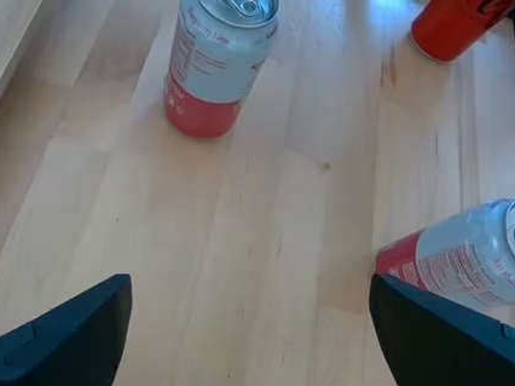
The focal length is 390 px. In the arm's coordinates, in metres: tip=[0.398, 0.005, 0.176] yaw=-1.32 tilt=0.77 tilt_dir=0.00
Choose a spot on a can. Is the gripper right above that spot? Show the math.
Can: pixel (226, 28)
Spot straight below the gripper: (164, 347)
Error right in the picture ~ 0.017 m
Error up in the picture ~ 0.177 m
Picture right, in the arm's axes = (cos(yaw), sin(yaw)) = (cos(-1.32), sin(-1.32)) = (0.248, -0.969)
Picture up, in the arm's axes = (-sin(yaw), cos(yaw)) = (0.969, 0.248)
Move = error right * picture right + error up * picture up = 0.017 * (0.248, -0.969) + 0.177 * (0.969, 0.248) = (0.176, 0.027) m
Target = tip + move = (0.398, 0.005) + (0.176, 0.027) = (0.574, 0.032) m
Length of the move = sqrt(0.176**2 + 0.027**2) = 0.178 m
Lined up (within 0.02 m)? 0.178 >= 0.02, so no
